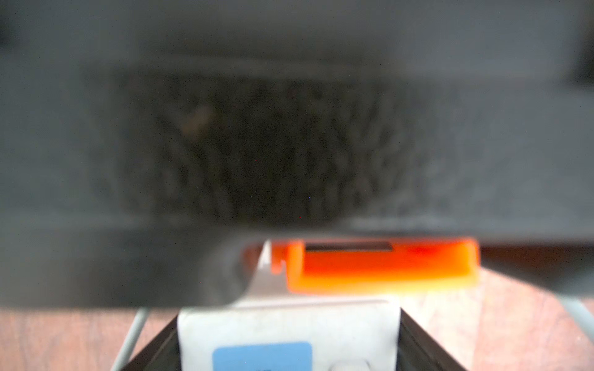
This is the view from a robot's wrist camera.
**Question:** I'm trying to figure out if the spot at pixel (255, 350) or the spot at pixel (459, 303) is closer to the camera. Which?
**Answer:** spot at pixel (255, 350)

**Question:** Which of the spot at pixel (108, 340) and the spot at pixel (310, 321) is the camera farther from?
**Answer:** spot at pixel (108, 340)

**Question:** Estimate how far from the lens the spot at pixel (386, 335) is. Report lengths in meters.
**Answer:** 0.075

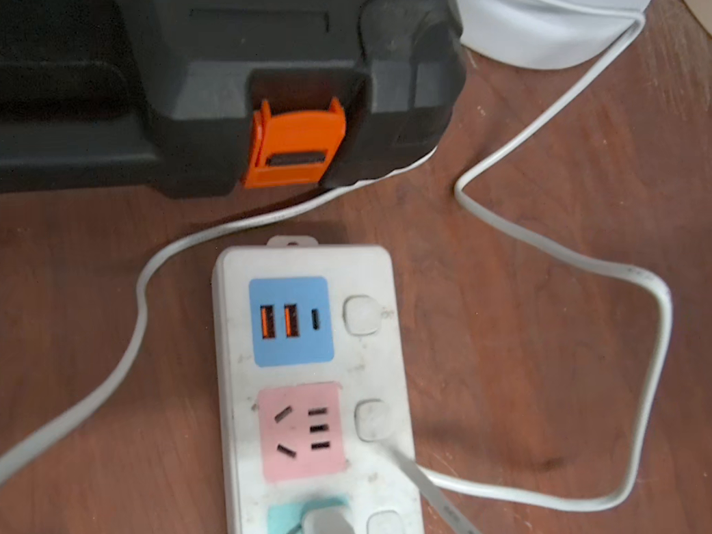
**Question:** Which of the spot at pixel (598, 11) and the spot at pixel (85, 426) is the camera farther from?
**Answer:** spot at pixel (598, 11)

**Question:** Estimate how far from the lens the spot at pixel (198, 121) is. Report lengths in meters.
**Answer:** 0.144

